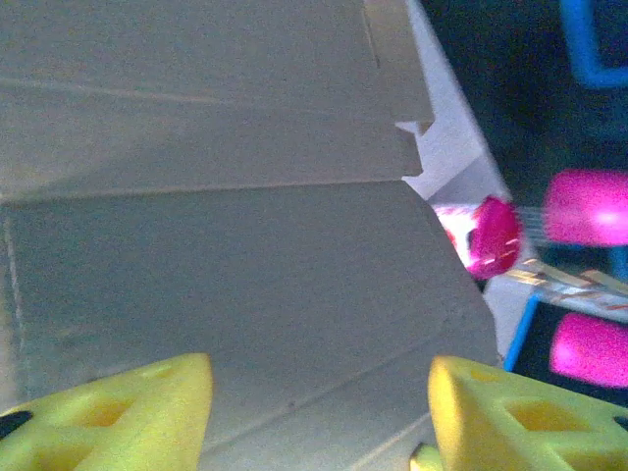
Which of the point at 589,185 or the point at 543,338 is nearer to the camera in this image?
the point at 589,185

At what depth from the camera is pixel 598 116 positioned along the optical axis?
458 mm

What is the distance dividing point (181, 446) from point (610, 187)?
1.511 ft

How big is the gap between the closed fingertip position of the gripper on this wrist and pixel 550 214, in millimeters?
418

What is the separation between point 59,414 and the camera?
6.4cm

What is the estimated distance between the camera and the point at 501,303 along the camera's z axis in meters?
0.724

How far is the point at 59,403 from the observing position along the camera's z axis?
0.218 ft

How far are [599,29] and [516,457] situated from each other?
47.6cm

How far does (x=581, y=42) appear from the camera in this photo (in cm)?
39.6

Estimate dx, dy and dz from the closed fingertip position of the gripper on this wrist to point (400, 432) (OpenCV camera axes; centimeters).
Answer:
(4.5, 7.0, 10.8)

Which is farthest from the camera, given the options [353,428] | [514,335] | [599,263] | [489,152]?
[514,335]

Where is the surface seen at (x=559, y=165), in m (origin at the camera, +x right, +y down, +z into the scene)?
(0.360, -0.102, 0.554)

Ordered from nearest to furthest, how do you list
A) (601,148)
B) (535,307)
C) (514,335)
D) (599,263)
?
1. (601,148)
2. (599,263)
3. (514,335)
4. (535,307)

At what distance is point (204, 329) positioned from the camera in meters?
0.150

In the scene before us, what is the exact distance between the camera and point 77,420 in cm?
6.7

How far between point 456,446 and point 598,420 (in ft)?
0.086

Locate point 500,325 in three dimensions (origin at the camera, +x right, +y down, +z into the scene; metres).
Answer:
(0.364, 0.176, 0.738)

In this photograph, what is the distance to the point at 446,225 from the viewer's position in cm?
45.6

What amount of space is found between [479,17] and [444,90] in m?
0.097

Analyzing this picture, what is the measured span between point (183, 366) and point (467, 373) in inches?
2.35

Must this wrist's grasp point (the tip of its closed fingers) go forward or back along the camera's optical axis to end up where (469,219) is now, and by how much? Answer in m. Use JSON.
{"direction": "forward", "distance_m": 0.340}

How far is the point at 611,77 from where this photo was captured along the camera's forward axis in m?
0.411

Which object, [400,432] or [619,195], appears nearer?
[400,432]

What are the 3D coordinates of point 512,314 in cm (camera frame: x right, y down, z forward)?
(40.2, 16.1, 76.7)

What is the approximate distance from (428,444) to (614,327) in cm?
44.6

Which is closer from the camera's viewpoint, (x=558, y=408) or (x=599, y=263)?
(x=558, y=408)

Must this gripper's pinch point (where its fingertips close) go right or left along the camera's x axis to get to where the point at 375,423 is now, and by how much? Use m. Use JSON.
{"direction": "right", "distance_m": 0.030}
